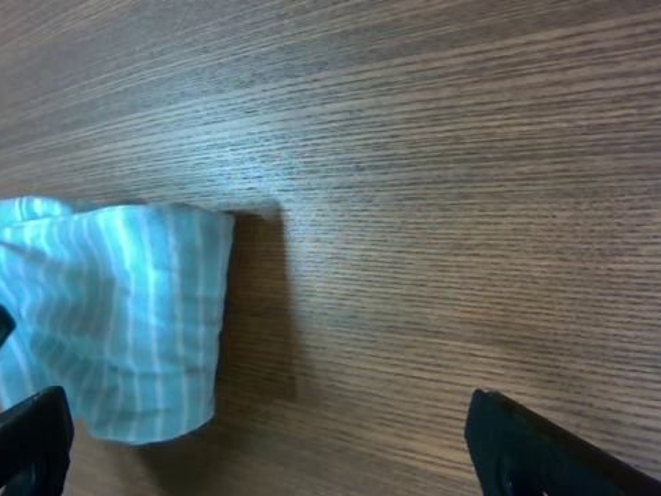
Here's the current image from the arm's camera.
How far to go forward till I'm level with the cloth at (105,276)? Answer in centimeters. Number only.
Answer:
9.5
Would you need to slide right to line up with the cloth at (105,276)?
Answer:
no
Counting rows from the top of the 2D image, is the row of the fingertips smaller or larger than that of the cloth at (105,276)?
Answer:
larger
